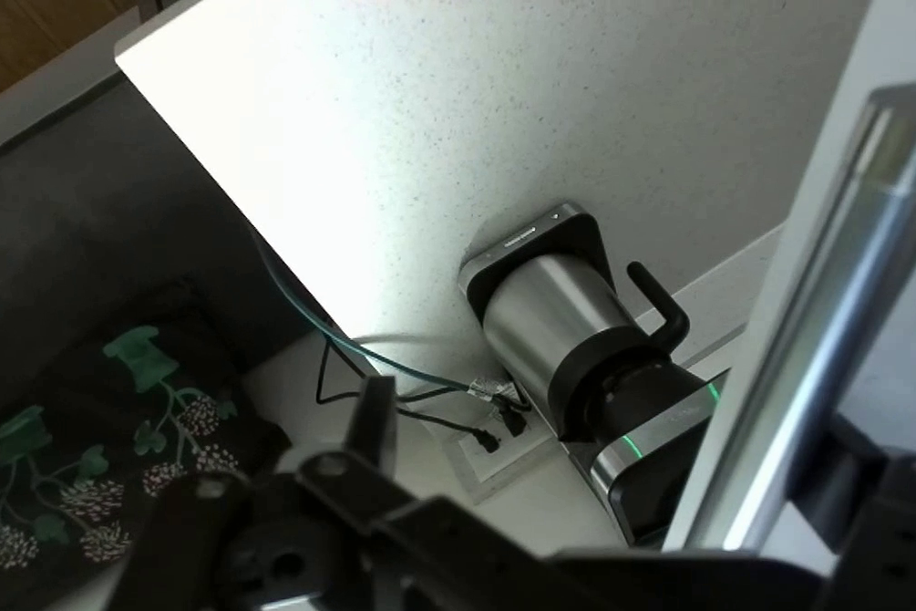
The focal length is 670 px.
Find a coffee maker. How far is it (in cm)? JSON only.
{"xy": [623, 404], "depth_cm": 61.0}
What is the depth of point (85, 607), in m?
1.03
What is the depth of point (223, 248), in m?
1.04
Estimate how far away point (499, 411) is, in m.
0.90
